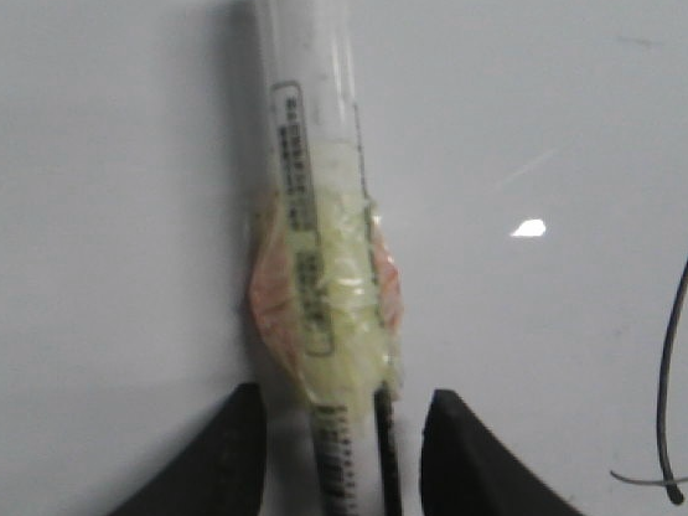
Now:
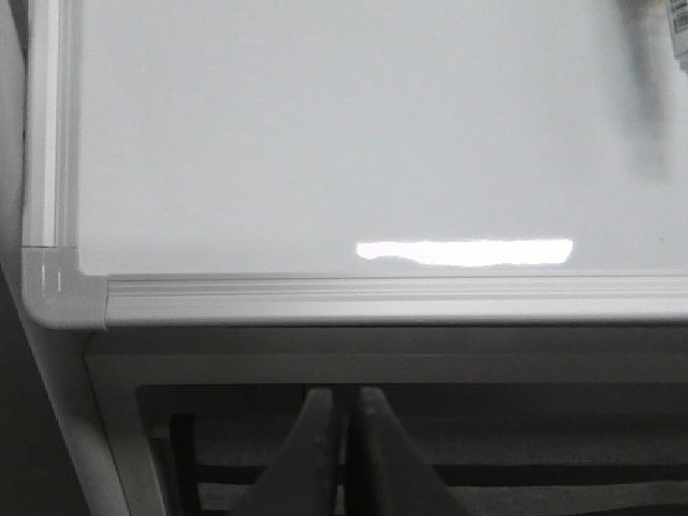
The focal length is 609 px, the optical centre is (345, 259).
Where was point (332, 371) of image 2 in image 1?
out of view
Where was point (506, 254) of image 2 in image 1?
out of view
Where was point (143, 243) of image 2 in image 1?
out of view
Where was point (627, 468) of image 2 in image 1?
out of view
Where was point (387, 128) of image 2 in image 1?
out of view
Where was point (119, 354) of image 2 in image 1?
out of view
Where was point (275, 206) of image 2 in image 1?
out of view
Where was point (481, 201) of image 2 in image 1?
out of view
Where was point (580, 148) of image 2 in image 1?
out of view
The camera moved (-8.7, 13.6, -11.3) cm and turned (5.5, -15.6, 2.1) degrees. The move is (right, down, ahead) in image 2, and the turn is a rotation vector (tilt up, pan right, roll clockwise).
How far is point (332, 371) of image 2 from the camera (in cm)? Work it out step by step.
In image 1: out of view, so can't triangulate
Depth by eye ≈ 27.5 cm
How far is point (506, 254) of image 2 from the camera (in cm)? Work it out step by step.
In image 1: out of view, so can't triangulate
Depth by eye ≈ 24.0 cm
